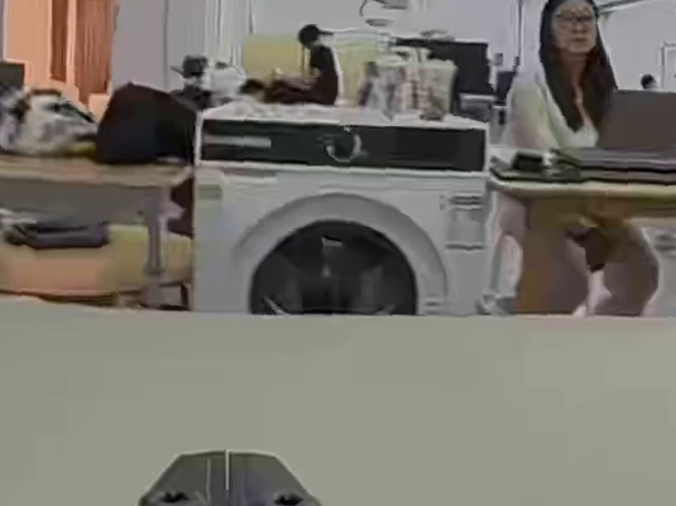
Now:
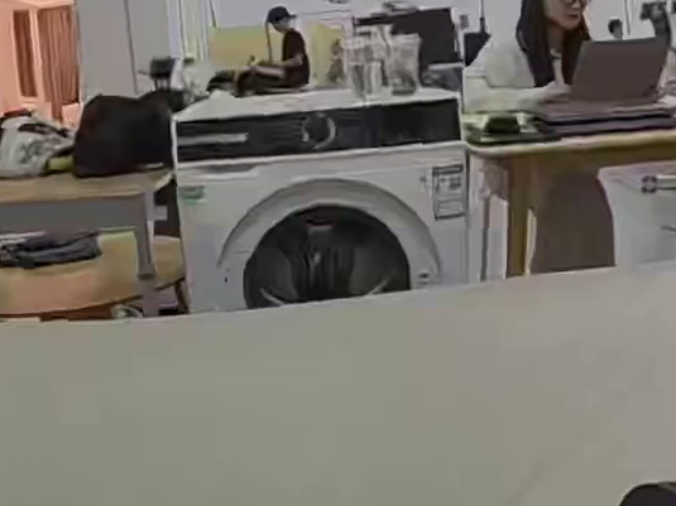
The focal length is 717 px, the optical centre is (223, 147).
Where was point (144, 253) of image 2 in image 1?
[154, 247]
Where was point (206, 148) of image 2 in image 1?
[229, 149]
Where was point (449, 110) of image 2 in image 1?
[475, 140]
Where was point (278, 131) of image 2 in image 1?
[303, 141]
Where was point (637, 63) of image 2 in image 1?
[667, 118]
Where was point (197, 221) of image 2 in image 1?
[211, 221]
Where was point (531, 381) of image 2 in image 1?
[528, 420]
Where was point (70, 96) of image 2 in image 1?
[99, 84]
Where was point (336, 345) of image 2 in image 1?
[336, 360]
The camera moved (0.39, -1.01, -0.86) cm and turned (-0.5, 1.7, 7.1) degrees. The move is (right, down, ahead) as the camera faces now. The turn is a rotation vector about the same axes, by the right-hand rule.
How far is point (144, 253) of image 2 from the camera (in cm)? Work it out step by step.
Same point in image 1: (154, 247)
Lens distortion: small
Corrected for the turn = (154, 247) rotated by (0.5, -1.7, -7.1) degrees = (145, 250)
Disparity in y = 250 - 253 = -3 px, too small to triangulate
Depth: about 160.6 cm
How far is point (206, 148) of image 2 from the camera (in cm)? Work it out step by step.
Same point in image 1: (229, 149)
Lens distortion: small
Corrected for the turn = (229, 149) rotated by (0.5, -1.7, -7.1) degrees = (208, 143)
Disparity in y = 143 - 148 = -5 px, too small to triangulate
Depth: about 142.8 cm
